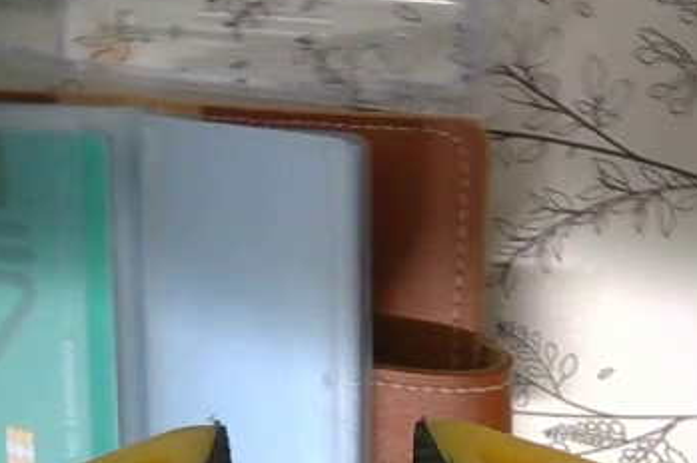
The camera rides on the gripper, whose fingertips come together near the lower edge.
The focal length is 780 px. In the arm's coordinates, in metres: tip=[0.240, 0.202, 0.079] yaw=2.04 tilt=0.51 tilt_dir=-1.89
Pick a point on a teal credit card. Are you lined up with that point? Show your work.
Teal credit card: at (14, 202)
Going straight down, the gripper lands at: (426, 332)
Error right in the picture ≈ -0.092 m
Error up in the picture ≈ 0.021 m
Picture right, in the arm's axes = (cos(yaw), sin(yaw)) = (cos(2.04), sin(2.04)) = (-0.452, 0.892)
Picture up, in the arm's axes = (-sin(yaw), cos(yaw)) = (-0.892, -0.452)
Move = error right × picture right + error up × picture up = -0.092 × (-0.452, 0.892) + 0.021 × (-0.892, -0.452) = (0.023, -0.092) m
Target = tip + move = (0.240, 0.202) + (0.023, -0.092) = (0.263, 0.110) m
Length of the move = √(0.023² + (-0.092)²) = 0.095 m
Lined up (within 0.02 m)? 0.095 ≥ 0.02, so no
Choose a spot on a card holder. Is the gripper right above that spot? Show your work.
Card holder: at (436, 370)
Going straight down, the gripper lands at: (426, 332)
Error right in the picture ≈ 0.003 m
Error up in the picture ≈ -0.006 m
Picture right, in the arm's axes = (cos(yaw), sin(yaw)) = (cos(2.04), sin(2.04)) = (-0.452, 0.892)
Picture up, in the arm's axes = (-sin(yaw), cos(yaw)) = (-0.892, -0.452)
Move = error right × picture right + error up × picture up = 0.003 × (-0.452, 0.892) + (-0.006) × (-0.892, -0.452) = (0.004, 0.005) m
Target = tip + move = (0.240, 0.202) + (0.004, 0.005) = (0.244, 0.207) m
Length of the move = √(0.004² + 0.005²) = 0.006 m
Lined up (within 0.02 m)? 0.006 < 0.02, so yes
